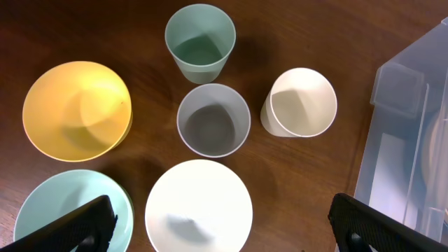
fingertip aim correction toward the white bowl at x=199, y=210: left 3.2 centimetres; down 15.3 centimetres
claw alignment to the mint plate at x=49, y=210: left 20.6 centimetres; down 13.3 centimetres
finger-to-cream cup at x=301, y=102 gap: 24.7 centimetres
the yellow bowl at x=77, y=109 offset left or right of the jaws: left 19.7 centimetres
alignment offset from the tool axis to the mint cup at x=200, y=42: left 3.3 centimetres; up 3.9 centimetres
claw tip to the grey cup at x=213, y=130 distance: 22.1 centimetres
